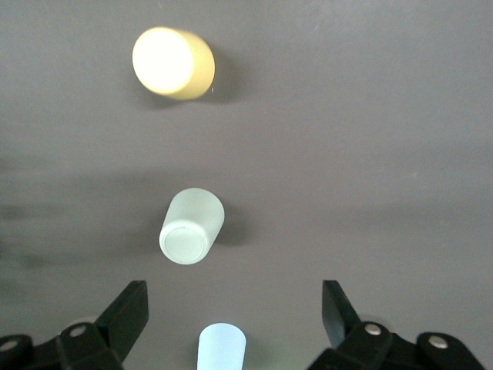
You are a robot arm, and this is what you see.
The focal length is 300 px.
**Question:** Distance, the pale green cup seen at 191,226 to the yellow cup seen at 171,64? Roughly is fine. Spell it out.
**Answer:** Sixteen centimetres

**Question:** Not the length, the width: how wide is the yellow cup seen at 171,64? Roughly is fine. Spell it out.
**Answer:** Six centimetres

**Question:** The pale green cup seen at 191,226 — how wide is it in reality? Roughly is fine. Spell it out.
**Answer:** Six centimetres

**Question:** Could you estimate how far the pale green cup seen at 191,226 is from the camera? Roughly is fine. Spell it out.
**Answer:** Thirty-one centimetres

